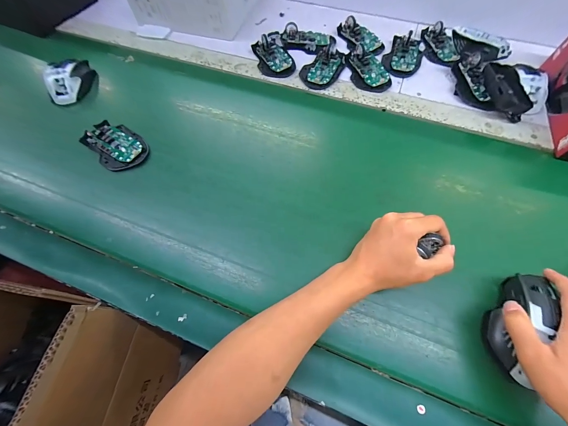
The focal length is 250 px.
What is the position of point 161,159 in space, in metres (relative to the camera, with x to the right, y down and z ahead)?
(-0.203, -0.088, 0.416)

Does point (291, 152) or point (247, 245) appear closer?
point (247, 245)

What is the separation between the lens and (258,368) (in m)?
0.233

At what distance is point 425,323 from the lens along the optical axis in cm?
29.8

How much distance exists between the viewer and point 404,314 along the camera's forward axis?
0.305 metres

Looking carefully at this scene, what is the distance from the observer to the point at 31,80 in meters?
0.563

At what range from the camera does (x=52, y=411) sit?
9.60 inches

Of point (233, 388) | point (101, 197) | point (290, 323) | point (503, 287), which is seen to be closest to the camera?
point (233, 388)

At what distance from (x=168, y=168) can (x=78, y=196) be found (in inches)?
5.73

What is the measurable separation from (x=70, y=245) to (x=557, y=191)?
0.763 m

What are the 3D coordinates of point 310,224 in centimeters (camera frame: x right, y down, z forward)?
(4.0, 1.7, 37.6)

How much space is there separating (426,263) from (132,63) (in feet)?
2.193

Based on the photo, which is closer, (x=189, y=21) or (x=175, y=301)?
(x=175, y=301)

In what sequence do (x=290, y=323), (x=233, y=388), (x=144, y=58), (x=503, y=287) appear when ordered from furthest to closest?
(x=144, y=58), (x=503, y=287), (x=290, y=323), (x=233, y=388)

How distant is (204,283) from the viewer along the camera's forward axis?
33.2 centimetres

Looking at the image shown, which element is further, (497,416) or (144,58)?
(144,58)

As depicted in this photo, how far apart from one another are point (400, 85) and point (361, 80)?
75mm

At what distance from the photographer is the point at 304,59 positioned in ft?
1.722

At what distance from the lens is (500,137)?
1.378 ft

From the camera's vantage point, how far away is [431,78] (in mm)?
489

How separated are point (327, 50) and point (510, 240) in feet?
1.613

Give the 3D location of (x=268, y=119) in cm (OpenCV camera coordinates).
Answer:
(-2.8, -16.6, 44.7)

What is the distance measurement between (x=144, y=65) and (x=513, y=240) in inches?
31.25
